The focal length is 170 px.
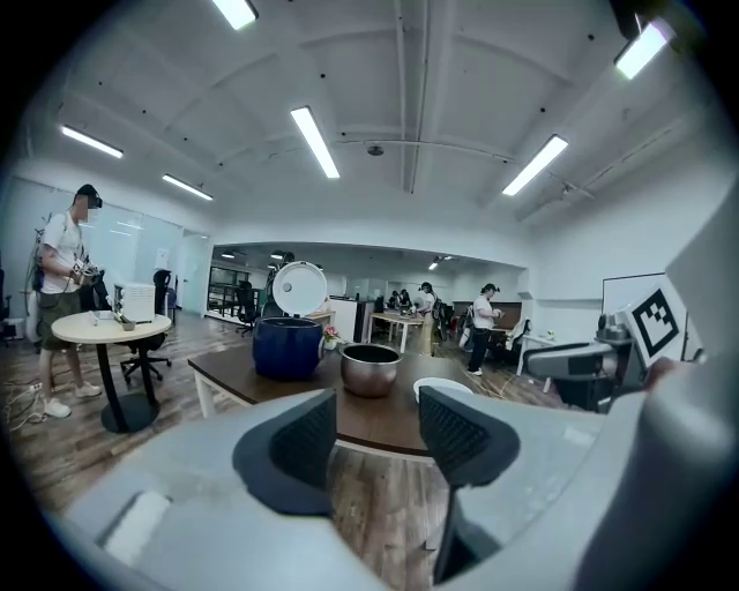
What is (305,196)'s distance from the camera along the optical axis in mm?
3421

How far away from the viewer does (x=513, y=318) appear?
345.6 centimetres

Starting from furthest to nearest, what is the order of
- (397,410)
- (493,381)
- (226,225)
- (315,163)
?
(226,225) > (315,163) > (493,381) > (397,410)

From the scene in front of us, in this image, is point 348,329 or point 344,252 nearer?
point 348,329

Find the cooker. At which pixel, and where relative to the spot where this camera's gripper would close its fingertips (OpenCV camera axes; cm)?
(288, 346), offset (-30.7, 10.2, 44.3)

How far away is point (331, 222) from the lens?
3428 millimetres

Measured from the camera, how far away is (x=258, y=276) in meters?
5.15

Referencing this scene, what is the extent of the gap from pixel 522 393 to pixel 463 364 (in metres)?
1.28

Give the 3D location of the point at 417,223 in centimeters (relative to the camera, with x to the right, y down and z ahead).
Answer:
(83.5, -156.1, 323.4)

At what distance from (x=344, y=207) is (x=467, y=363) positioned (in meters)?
4.06

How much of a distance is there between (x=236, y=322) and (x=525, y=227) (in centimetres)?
732.6

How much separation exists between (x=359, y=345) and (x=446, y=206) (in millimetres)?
3565

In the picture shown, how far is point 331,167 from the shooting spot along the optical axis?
1.98 meters

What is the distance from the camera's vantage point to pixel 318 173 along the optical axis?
10.457 ft

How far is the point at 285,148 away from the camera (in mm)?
2339

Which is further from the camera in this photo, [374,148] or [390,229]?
[390,229]

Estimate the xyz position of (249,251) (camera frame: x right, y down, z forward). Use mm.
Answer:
(-4243, -1725, 5045)

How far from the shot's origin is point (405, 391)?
24.10 inches
